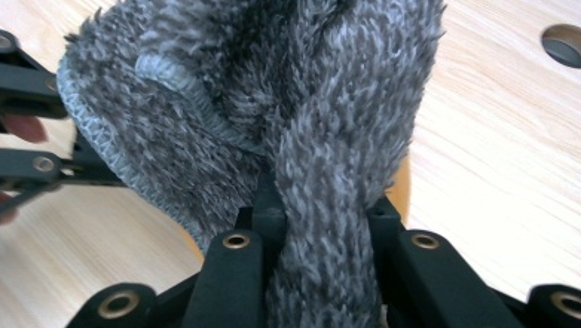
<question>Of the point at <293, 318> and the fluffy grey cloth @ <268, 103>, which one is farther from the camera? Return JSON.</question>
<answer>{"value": "fluffy grey cloth @ <268, 103>"}</answer>
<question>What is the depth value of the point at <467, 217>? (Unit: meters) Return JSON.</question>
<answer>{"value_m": 0.217}</answer>
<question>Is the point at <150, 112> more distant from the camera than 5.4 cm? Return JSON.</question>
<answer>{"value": true}</answer>
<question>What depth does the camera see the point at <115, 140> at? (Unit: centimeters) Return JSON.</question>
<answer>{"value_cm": 9.4}</answer>
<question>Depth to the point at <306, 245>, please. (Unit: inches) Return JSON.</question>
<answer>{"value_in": 2.9}</answer>
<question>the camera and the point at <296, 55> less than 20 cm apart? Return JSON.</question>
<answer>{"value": true}</answer>
